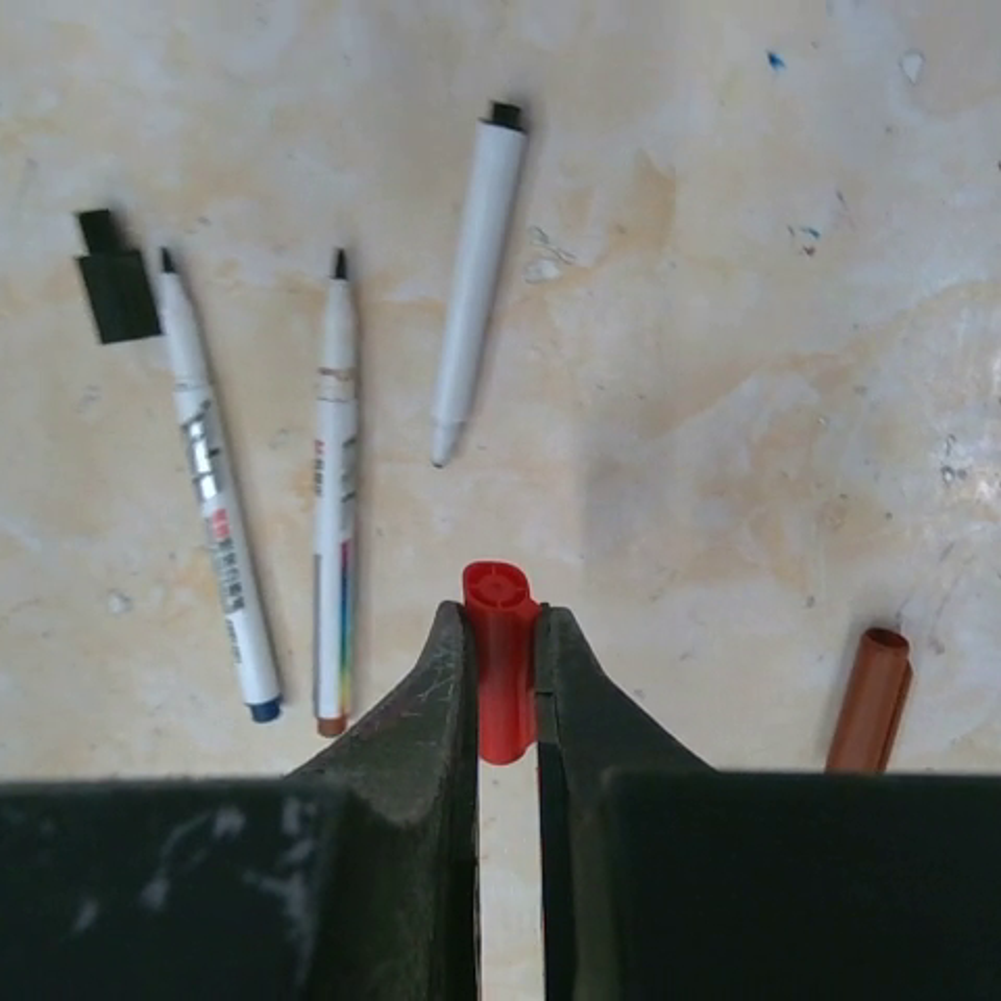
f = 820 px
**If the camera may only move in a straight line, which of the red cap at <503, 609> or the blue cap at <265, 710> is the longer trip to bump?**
the blue cap

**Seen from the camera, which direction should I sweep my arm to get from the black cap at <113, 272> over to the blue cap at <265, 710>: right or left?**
right

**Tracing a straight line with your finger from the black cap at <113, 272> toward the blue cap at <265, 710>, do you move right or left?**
right

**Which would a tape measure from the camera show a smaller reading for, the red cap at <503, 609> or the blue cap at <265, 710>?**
the red cap

